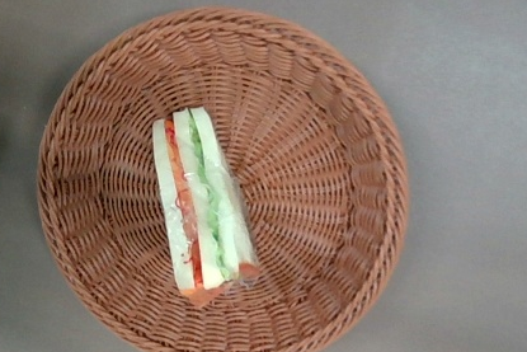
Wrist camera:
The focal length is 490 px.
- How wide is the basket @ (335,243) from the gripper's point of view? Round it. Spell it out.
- Twelve inches
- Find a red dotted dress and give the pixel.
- Not in this picture
